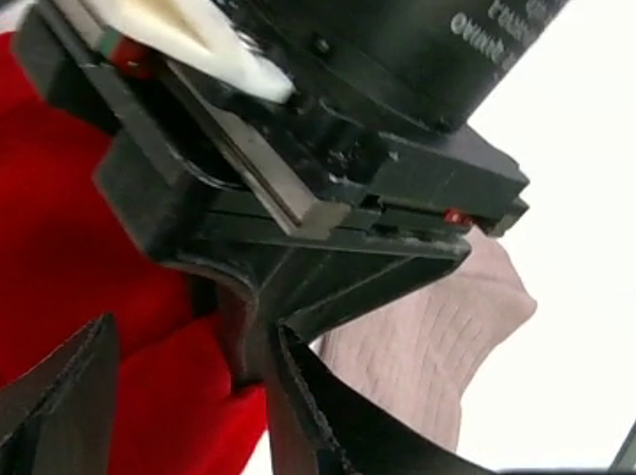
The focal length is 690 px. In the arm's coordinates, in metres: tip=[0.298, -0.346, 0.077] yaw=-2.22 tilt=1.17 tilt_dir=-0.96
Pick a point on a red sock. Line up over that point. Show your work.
Red sock: pixel (6, 236)
Spot straight below the gripper: (69, 347)
Error right in the image ≈ -0.023 m
Error up in the image ≈ 0.029 m
Image right, in the arm's axes = (cos(yaw), sin(yaw)) = (cos(-2.22), sin(-2.22)) = (-0.605, -0.797)
Image up, in the arm's axes = (-sin(yaw), cos(yaw)) = (0.797, -0.605)
Move = error right * image right + error up * image up = -0.023 * (-0.605, -0.797) + 0.029 * (0.797, -0.605) = (0.037, 0.001) m
Goal = tip + move = (0.298, -0.346) + (0.037, 0.001) = (0.335, -0.345) m
Length of the move = sqrt(0.037^2 + 0.001^2) = 0.037 m
Lined up already (within 0.02 m)? 0.037 >= 0.02, so no
